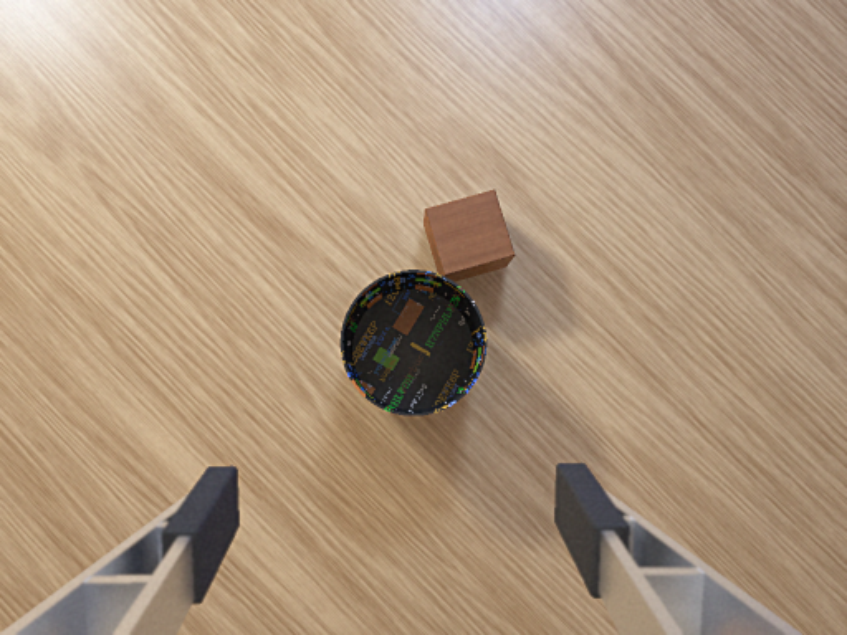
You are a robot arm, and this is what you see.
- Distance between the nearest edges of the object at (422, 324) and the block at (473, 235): 0.2 in
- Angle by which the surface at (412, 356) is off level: 0°
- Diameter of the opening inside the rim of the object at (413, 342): 2.7 in
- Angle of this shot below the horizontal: 84°
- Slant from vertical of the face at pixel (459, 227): 90°
